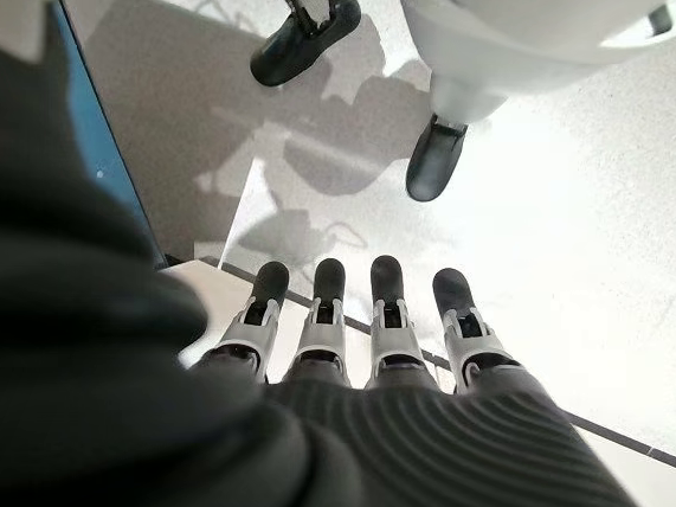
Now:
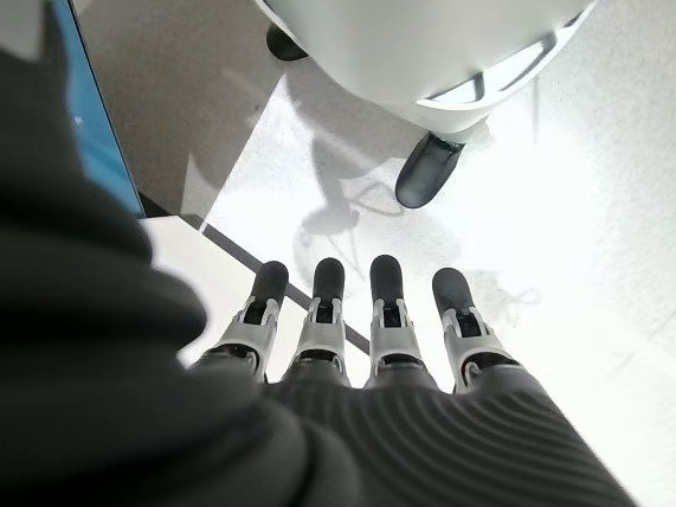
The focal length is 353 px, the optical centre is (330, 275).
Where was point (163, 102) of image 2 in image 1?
[157, 152]
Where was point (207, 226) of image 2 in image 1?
[224, 264]
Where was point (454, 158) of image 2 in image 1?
[458, 143]
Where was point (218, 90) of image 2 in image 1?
[210, 129]
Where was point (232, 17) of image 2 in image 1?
[211, 56]
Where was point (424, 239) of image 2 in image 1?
[445, 230]
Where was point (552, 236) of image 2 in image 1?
[570, 199]
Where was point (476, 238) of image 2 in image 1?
[496, 217]
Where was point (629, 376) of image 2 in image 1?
out of view
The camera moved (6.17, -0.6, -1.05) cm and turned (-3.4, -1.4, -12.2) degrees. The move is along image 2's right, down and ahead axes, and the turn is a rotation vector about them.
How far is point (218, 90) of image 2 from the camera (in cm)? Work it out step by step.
Match in image 1: (210, 129)
Lens distortion: small
Corrected for the turn = (210, 129) rotated by (3.4, 1.4, 12.2) degrees = (253, 83)
Disparity in x = 253 − 218 = 35 px
Pixels from centre = 253 − 330 = -77 px
Depth = (focal length × move right − pixels from centre × move ahead) ÷ disparity = (353 × 6.17 − (-77) × (-1.05)) ÷ 35 = (2178.01 − 80.85) ÷ 35 = 2097.16 ÷ 35 = 59.9 cm
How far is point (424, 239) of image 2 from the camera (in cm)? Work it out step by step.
Match in image 1: (445, 230)
Lens distortion: small
Corrected for the turn = (445, 230) rotated by (3.4, 1.4, 12.2) degrees = (465, 235)
Disparity in x = 465 − 424 = 41 px
Pixels from centre = 465 − 330 = 135 px
Depth = (focal length × move right − pixels from centre × move ahead) ÷ disparity = (353 × 6.17 − 135 × (-1.05)) ÷ 41 = (2178.01 − (-141.75)) ÷ 41 = 2319.76 ÷ 41 = 56.6 cm
